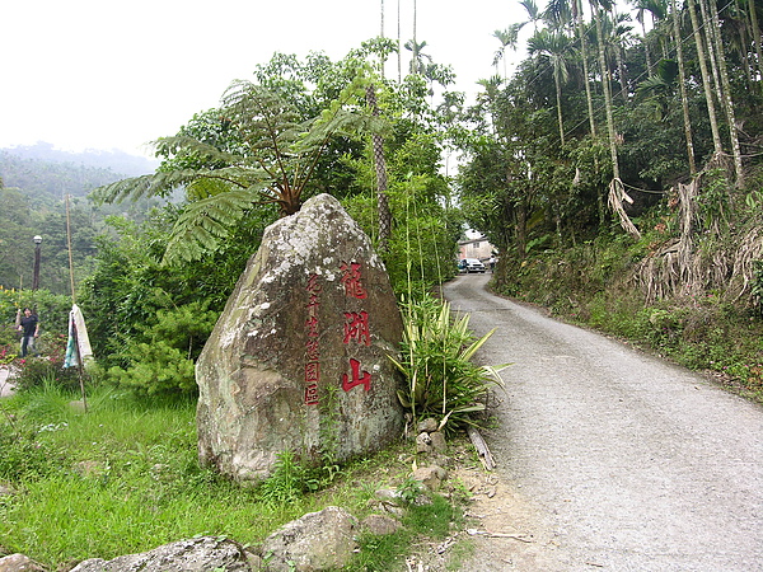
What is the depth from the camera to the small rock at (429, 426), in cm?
410.9
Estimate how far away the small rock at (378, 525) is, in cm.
285.2
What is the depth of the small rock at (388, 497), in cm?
312.8
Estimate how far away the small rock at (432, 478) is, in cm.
341.2
